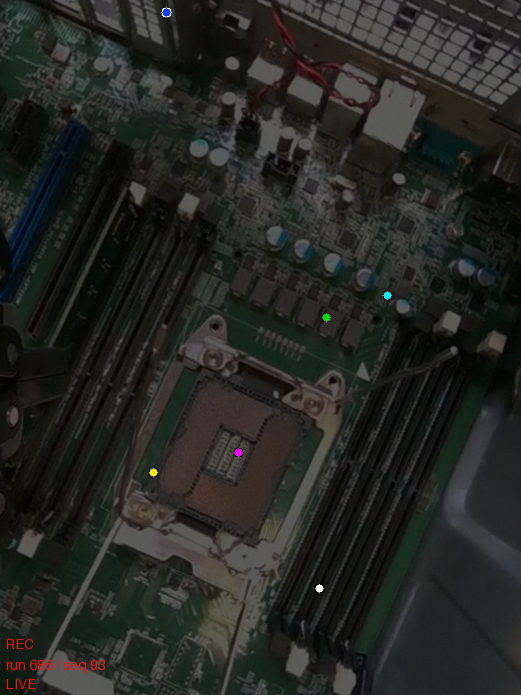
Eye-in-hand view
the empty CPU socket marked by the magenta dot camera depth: 21.7 centimetres
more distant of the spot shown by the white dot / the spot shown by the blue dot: the spot shown by the white dot
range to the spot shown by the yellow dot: 21.4 centimetres
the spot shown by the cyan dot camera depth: 22.3 centimetres
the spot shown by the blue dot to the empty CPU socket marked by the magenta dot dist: 17.4 centimetres
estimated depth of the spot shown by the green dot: 21.4 centimetres
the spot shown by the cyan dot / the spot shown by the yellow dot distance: 12.6 centimetres
